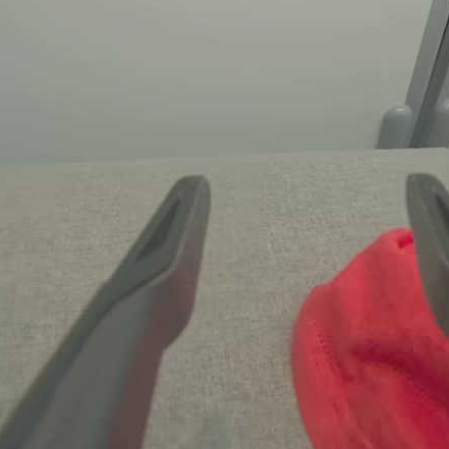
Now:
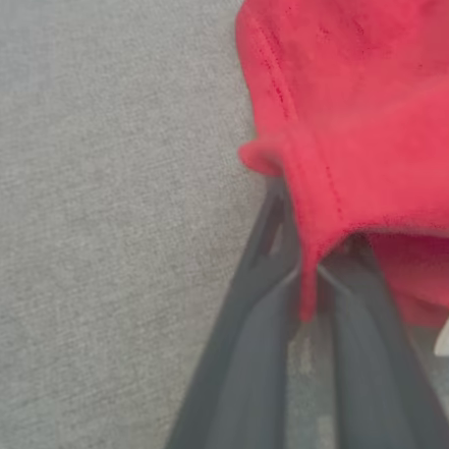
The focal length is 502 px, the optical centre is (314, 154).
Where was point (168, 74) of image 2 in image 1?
[177, 429]
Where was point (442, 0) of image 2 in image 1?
out of view
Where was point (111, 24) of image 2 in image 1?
hidden
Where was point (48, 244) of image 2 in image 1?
out of view
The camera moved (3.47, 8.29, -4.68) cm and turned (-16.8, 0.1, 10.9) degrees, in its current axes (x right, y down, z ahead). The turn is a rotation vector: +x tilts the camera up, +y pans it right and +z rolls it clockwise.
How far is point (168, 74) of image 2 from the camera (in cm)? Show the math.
Match in image 1: (177, 429)
Lens distortion: small
Without the rotation = (177, 429) rotated by (16.8, -0.1, -10.9) degrees = (227, 279)
Shift in y = 279 - 74 = 205 px
Pixels from centre = 279 - 154 = 125 px
Depth = (focal length × move down - pixels from centre × move ahead) / shift = (502 × 8.29 - 125 × (-4.68)) / 205 = (4161.58 - (-585)) / 205 = 4746.58 / 205 = 23.2 cm
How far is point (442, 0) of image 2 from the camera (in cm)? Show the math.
Match in image 1: out of view, so can't triangulate
Depth by eye ≈ 18.4 cm
